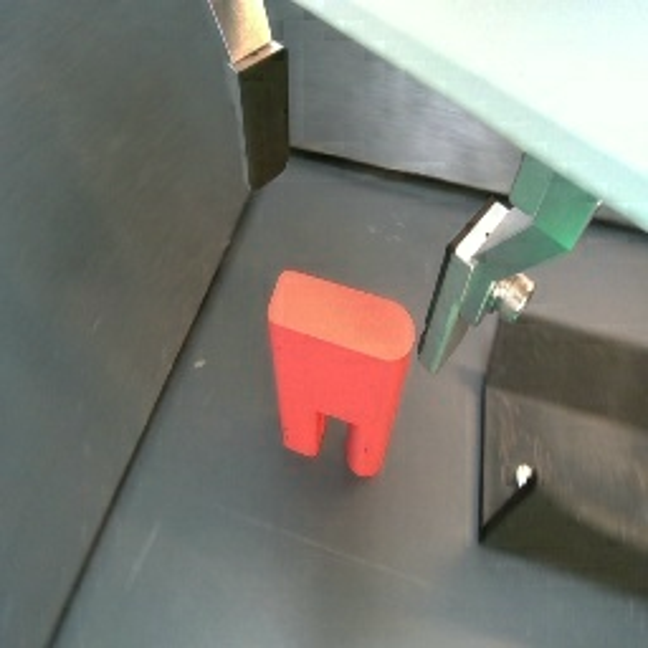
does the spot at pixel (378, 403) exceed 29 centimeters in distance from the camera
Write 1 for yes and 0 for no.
0

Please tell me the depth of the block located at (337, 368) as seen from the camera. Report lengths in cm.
17.7 centimeters.

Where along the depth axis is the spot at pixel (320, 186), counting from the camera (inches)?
14.2 inches.

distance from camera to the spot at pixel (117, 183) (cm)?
25.8 centimeters.

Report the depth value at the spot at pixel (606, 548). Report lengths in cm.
18.2 centimeters.

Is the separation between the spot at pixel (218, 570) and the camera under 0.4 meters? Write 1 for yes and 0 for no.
1

